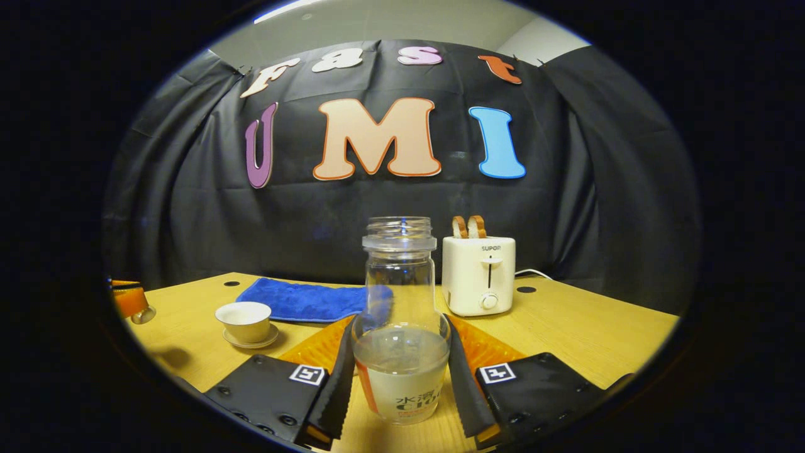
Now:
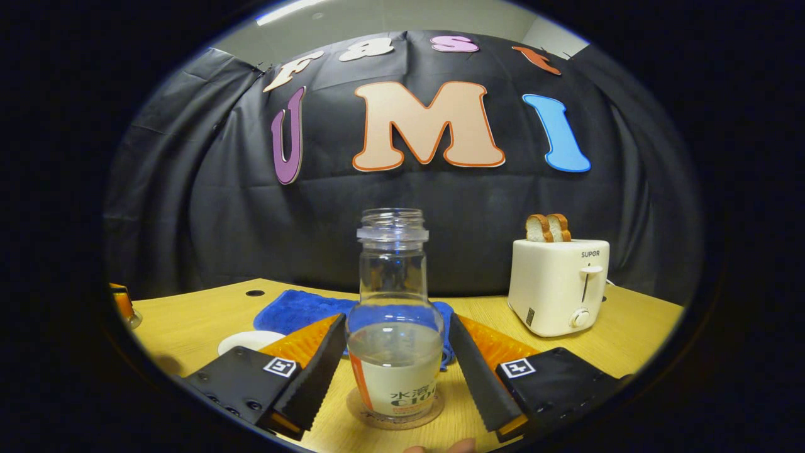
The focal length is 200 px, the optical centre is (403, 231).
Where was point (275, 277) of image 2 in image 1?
[246, 270]
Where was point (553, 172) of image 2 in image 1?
[486, 179]
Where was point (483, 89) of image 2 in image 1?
[431, 104]
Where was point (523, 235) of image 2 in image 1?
[451, 233]
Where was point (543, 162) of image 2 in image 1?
[477, 170]
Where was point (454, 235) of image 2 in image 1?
hidden
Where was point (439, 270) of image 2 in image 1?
hidden
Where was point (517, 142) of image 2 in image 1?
[454, 153]
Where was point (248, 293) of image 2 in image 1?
[225, 284]
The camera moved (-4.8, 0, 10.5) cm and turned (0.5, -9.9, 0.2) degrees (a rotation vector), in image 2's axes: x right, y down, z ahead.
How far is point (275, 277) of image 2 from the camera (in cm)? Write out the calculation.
In image 1: (246, 270)
Lens distortion: too large to triangulate
Estimated depth ≈ 53.2 cm
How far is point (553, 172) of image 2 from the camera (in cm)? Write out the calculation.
In image 1: (486, 179)
Lens distortion: too large to triangulate
Estimated depth ≈ 38.8 cm
